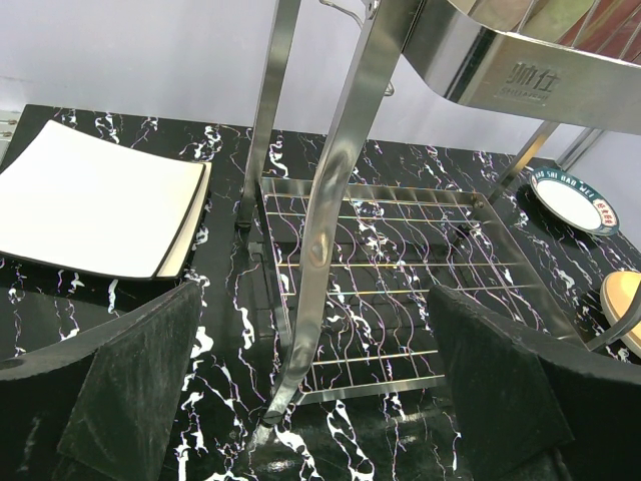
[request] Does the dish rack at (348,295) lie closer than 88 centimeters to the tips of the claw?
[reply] Yes
